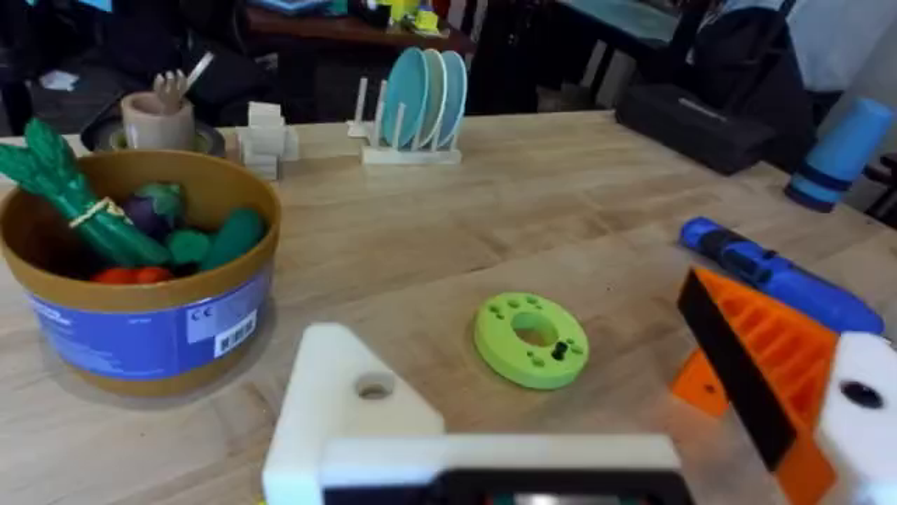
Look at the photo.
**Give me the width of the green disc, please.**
Approximately 8.8 centimetres.

